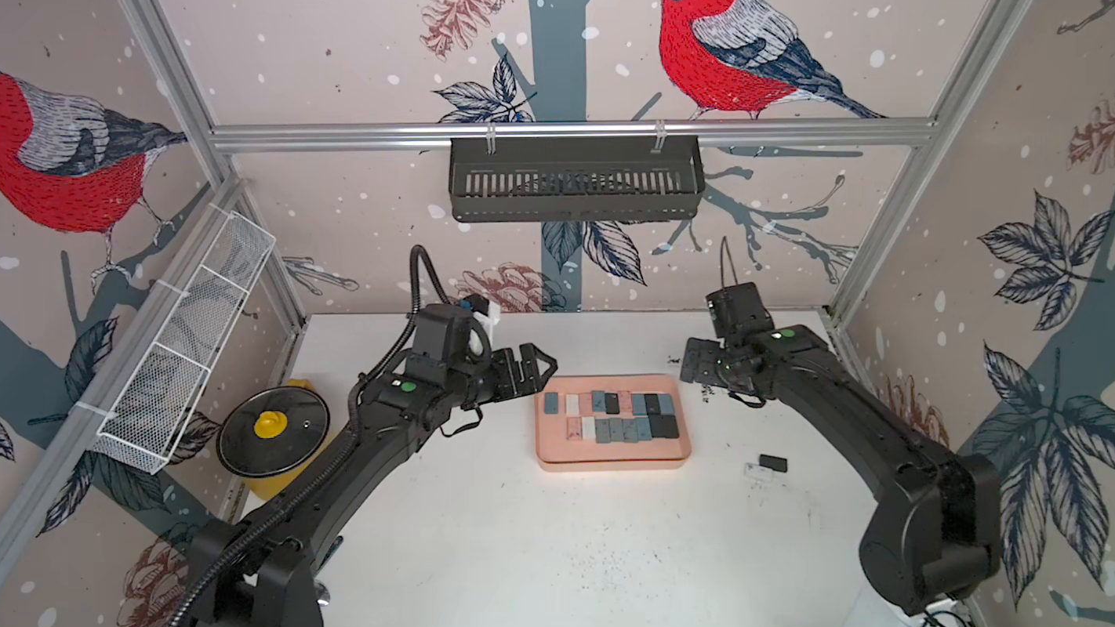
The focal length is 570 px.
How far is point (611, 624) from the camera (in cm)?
83.7
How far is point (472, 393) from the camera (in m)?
0.703
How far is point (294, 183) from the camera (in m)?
1.027
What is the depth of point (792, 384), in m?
0.612
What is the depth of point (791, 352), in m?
0.631
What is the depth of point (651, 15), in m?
0.838
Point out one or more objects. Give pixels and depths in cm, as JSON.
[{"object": "white wire mesh shelf", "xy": [148, 420], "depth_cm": 80.1}, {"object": "black hanging wire basket", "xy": [510, 183], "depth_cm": 107.8}, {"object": "yellow electric cooking pot", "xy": [266, 433], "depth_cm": 88.2}]
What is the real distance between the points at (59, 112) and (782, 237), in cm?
115.8
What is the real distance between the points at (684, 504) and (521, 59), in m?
0.759
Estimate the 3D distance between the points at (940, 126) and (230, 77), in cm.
113.7
